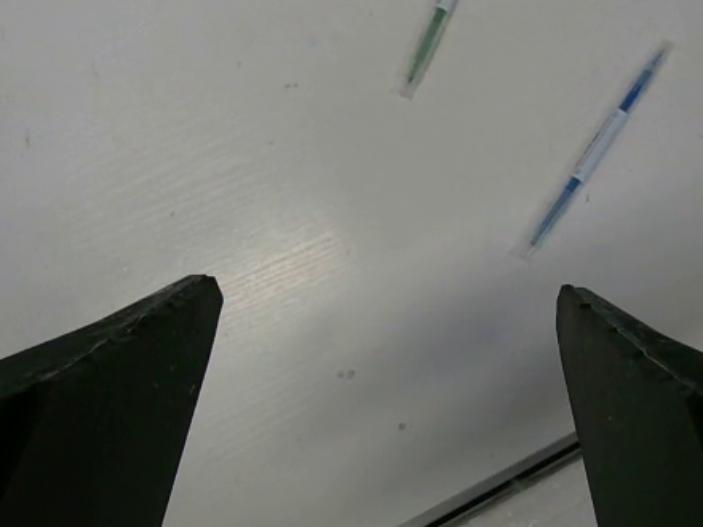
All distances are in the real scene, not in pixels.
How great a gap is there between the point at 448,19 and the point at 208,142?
150mm

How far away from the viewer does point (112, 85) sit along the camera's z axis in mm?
346

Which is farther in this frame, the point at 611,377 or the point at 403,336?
the point at 403,336

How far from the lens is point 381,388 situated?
336mm

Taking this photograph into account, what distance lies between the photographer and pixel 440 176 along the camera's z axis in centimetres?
34.1

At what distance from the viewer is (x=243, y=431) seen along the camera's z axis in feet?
1.102

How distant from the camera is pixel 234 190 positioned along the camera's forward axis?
1.123 ft

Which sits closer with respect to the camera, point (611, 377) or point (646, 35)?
point (611, 377)

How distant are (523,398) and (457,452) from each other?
4.5 cm

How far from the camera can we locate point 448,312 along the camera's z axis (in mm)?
338

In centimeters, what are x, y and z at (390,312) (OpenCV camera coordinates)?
(2.1, 2.6, 33.8)

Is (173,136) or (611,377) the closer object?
(611,377)

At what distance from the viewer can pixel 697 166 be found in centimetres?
34.0

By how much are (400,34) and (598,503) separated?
28.9 centimetres

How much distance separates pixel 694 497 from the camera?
0.075 m

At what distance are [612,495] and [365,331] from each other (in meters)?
0.234

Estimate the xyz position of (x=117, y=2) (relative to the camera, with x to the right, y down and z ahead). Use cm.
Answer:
(-12.9, -14.4, 34.8)

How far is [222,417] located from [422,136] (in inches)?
7.20

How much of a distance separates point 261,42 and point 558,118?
17.2cm

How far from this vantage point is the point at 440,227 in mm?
340

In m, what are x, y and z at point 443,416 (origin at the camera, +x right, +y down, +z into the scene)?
(0.049, 0.081, 0.335)
